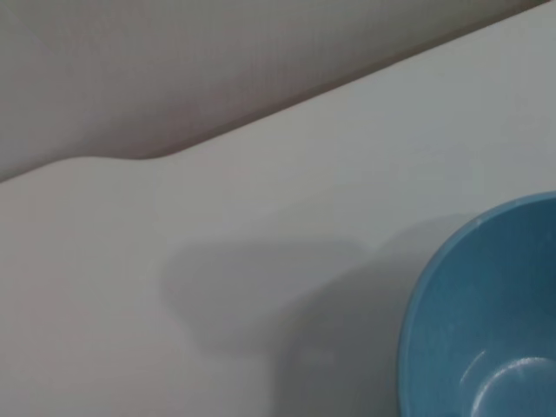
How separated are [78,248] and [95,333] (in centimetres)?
4.7

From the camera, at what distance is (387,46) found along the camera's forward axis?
358mm

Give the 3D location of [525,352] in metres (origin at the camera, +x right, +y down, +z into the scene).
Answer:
(0.112, 0.063, 0.236)

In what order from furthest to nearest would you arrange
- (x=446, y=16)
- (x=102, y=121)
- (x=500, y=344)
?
(x=446, y=16) > (x=102, y=121) > (x=500, y=344)

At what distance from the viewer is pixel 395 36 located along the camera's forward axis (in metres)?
0.354

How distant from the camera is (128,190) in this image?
0.945 ft

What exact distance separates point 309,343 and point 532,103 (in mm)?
198

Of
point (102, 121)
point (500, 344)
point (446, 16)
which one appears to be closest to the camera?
point (500, 344)

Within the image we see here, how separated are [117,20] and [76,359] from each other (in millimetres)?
156

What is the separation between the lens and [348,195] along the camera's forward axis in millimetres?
286

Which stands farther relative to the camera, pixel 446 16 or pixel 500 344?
pixel 446 16

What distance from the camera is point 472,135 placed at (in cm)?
30.4

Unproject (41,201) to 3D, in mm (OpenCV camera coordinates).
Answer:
(-123, -5, 285)

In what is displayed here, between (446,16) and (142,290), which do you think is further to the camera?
(446,16)

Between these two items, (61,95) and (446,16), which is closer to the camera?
(61,95)

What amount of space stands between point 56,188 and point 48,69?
6.8 centimetres

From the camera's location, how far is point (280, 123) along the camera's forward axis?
31.0 cm

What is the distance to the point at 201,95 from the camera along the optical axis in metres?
0.310

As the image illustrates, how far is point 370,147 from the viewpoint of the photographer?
301 mm

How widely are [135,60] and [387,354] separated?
7.38 inches

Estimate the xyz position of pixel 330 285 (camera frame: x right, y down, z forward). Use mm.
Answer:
(29, 37, 259)

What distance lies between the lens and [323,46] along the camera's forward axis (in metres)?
0.328
